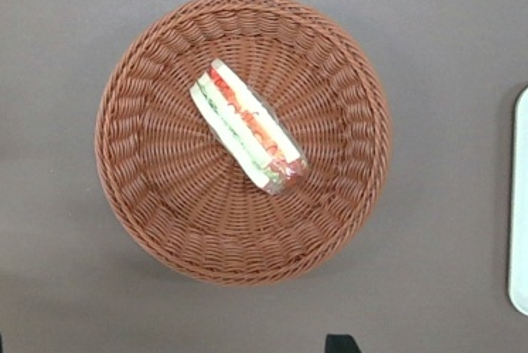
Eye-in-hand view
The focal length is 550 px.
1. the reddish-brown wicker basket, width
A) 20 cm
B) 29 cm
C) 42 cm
B)
